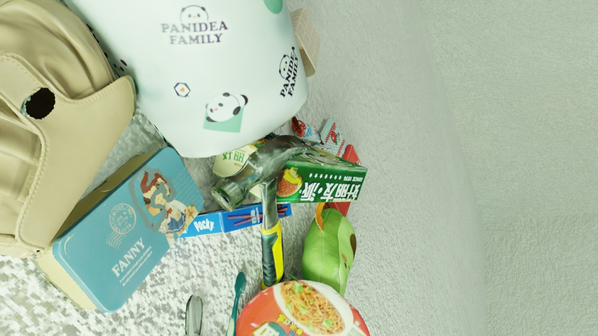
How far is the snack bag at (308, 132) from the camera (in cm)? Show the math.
Edge pixels: (291, 123), (321, 141)
True span parallel to the image plane ~ 7.0 cm
Span in pixels = sqrt((321 - 291)**2 + (141 - 123)**2) = 35 px
Focal length ~ 430 px
Distance = focal length * true span / span in pixels = 430 * 7.0 / 35 = 86.0 cm
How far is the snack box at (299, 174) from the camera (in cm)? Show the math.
Edge pixels: (214, 161), (361, 187)
True span parallel to the image plane ~ 22.6 cm
Span in pixels = sqrt((361 - 214)**2 + (187 - 161)**2) = 149 px
Distance = focal length * true span / span in pixels = 430 * 22.6 / 149 = 65.2 cm
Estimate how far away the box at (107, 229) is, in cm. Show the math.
Edge pixels: (179, 156), (66, 295)
True span parallel to the image plane ~ 17.8 cm
Span in pixels = sqrt((179 - 66)**2 + (295 - 156)**2) = 179 px
Distance = focal length * true span / span in pixels = 430 * 17.8 / 179 = 42.8 cm
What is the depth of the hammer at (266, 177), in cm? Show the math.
Edge pixels: (304, 142), (262, 288)
True span parallel to the image plane ~ 18.9 cm
Span in pixels = sqrt((304 - 262)**2 + (288 - 142)**2) = 152 px
Distance = focal length * true span / span in pixels = 430 * 18.9 / 152 = 53.5 cm
